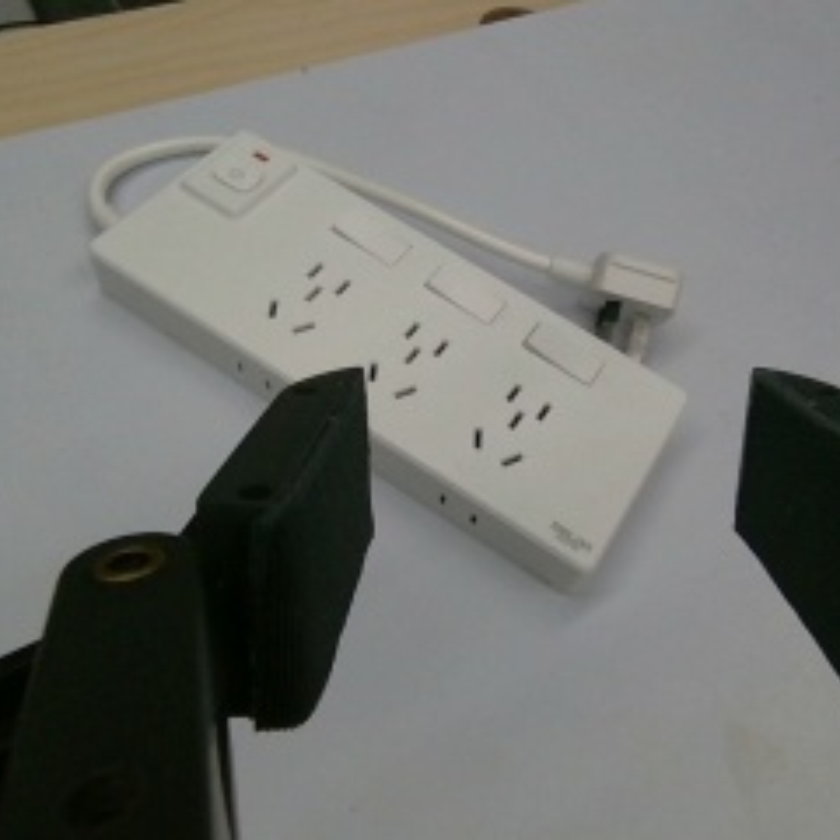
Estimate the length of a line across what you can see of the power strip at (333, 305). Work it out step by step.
Real size ≈ 21.2 cm
Edge pixels: (157, 193), (635, 499)
Size in the image = √((635 − 157)² + (499 − 193)²) = 568 px
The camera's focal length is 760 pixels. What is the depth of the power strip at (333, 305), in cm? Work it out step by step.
Distance = focal length × real size ÷ size in the image = 760 × 21.2 ÷ 568 = 28.4 cm
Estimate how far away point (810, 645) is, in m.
0.266
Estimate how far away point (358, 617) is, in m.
0.247
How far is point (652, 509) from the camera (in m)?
0.280
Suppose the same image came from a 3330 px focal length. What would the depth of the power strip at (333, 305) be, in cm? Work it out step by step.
Distance = focal length × real size ÷ size in the image = 3330 × 21.2 ÷ 568 = 124.3 cm
